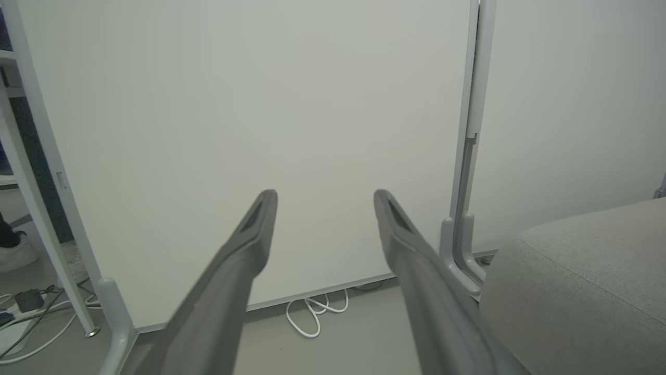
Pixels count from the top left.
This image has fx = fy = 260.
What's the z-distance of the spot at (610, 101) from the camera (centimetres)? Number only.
82.4

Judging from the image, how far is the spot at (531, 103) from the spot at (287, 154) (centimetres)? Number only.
74.1

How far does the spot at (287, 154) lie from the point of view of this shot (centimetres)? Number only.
61.4

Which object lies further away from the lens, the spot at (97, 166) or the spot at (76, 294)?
spot at (76, 294)

